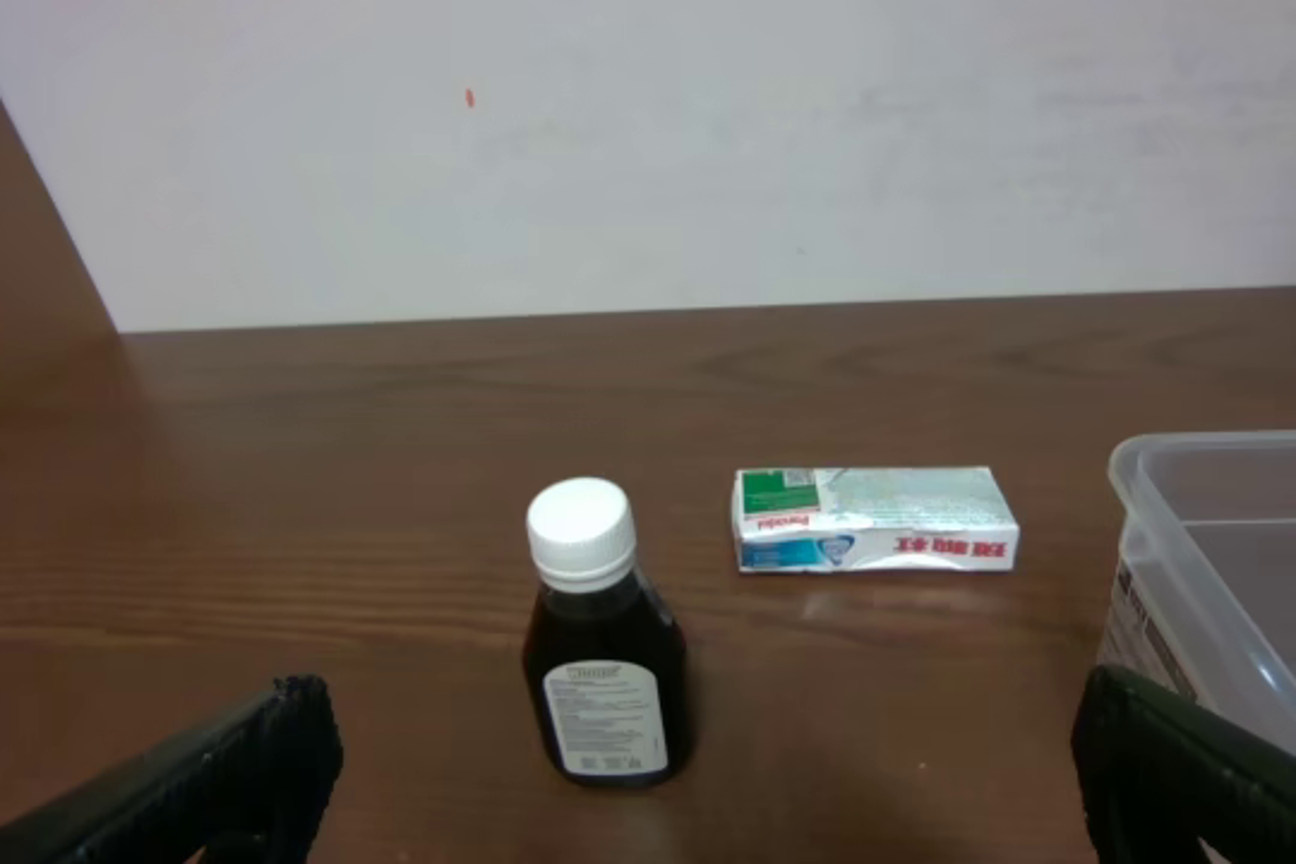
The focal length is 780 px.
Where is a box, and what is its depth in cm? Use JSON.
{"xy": [829, 519], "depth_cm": 33.5}
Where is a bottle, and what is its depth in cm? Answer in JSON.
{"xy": [603, 651], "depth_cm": 23.3}
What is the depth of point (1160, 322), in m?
0.53
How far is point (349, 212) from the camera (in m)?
0.58
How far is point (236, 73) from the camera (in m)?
0.54
